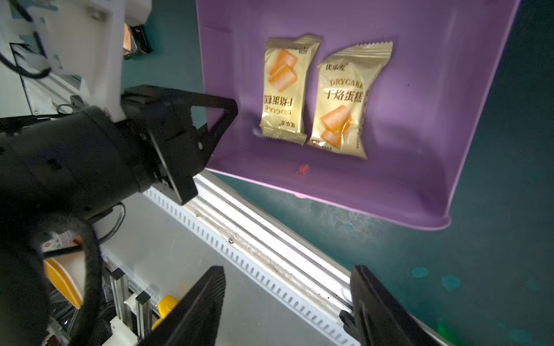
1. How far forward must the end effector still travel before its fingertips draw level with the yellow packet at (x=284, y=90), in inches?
6.7
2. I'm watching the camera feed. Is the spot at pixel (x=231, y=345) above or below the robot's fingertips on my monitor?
below
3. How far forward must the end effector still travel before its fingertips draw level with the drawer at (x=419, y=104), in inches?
4.8
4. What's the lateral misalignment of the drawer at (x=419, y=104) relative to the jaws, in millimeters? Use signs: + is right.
122
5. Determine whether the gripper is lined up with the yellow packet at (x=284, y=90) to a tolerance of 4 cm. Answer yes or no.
no
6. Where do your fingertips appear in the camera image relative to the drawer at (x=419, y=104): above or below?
below
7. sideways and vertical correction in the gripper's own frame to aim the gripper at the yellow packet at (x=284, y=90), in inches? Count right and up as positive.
0.1, 2.6
